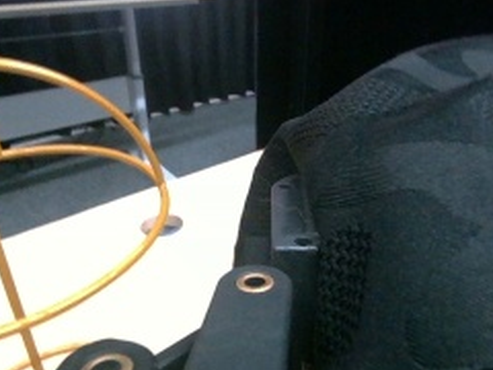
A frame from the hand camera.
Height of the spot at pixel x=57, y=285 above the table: 0.0 centimeters
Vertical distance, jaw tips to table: 22.9 centimeters
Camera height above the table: 29.2 centimeters
